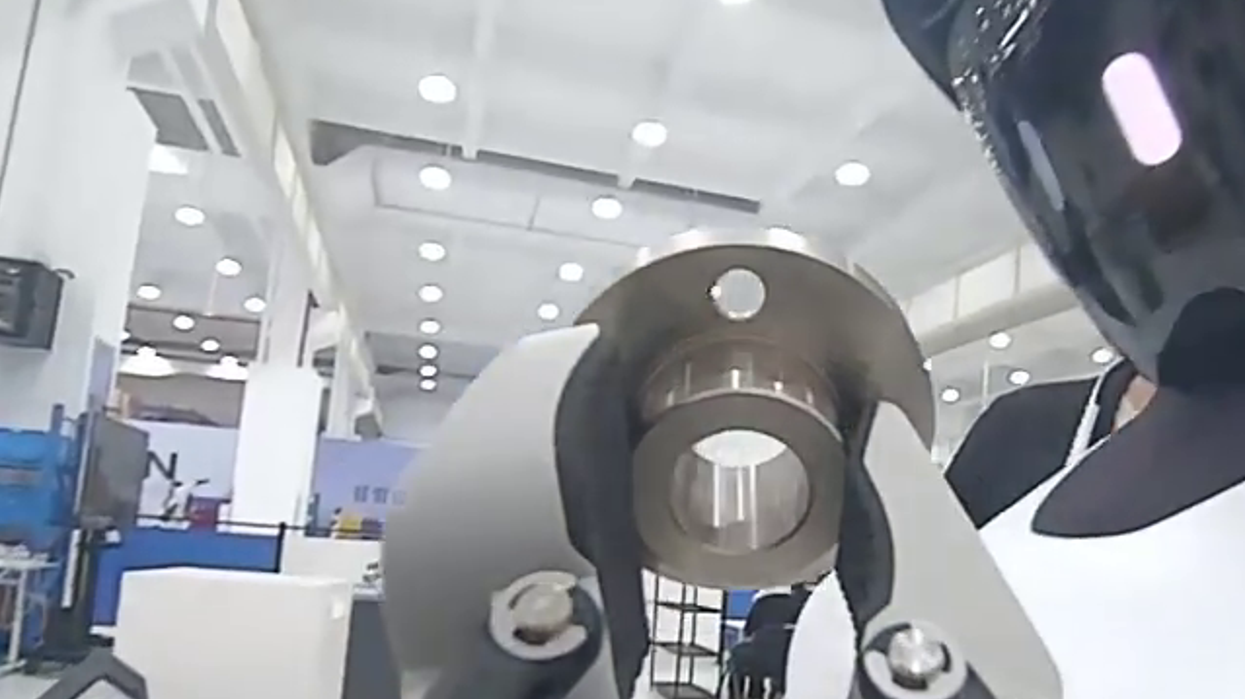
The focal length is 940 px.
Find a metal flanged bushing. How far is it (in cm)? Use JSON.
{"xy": [754, 351], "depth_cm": 13.4}
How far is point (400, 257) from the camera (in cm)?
804.5
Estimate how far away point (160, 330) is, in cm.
723.7
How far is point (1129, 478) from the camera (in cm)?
32.8
